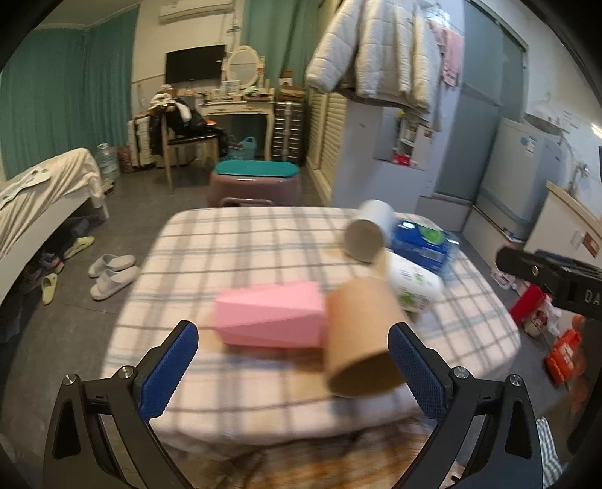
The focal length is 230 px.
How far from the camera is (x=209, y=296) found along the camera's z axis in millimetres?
270

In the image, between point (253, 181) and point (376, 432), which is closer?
point (376, 432)

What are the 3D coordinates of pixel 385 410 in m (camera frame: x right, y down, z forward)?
(0.089, 0.146, 0.173)

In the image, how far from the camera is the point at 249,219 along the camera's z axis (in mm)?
420

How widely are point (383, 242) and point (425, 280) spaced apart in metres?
0.091

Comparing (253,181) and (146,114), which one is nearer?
(253,181)

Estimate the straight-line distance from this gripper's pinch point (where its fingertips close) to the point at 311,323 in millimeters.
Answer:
69

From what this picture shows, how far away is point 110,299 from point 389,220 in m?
1.125

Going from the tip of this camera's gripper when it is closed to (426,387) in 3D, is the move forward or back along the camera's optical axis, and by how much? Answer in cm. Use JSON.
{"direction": "back", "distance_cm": 6.4}

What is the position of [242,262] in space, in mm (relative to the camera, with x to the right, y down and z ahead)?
(-70, 8, 326)

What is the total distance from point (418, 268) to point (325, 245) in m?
0.162

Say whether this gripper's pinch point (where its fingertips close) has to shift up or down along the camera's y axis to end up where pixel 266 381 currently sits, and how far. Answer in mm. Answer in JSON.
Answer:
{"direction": "down", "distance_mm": 82}

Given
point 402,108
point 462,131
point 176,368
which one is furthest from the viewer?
point 462,131

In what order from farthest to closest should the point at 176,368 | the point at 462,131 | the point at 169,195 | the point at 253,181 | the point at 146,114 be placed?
1. the point at 146,114
2. the point at 169,195
3. the point at 462,131
4. the point at 253,181
5. the point at 176,368

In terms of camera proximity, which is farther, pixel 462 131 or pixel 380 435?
pixel 462 131

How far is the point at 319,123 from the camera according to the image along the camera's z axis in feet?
5.867

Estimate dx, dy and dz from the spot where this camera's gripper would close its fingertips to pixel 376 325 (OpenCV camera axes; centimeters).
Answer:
(6.4, 1.7, 3.2)

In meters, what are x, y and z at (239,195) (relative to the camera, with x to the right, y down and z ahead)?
(-0.180, -0.210, 0.750)

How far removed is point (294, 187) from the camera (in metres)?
0.792

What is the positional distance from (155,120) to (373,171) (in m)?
1.601

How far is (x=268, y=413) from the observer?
0.558 ft

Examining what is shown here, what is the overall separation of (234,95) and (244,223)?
2.215 m

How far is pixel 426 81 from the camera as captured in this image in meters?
0.680

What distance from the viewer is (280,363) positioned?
0.211m

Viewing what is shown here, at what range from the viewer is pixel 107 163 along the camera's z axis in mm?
1810

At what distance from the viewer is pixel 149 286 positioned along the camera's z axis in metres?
0.271

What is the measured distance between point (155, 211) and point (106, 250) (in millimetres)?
502
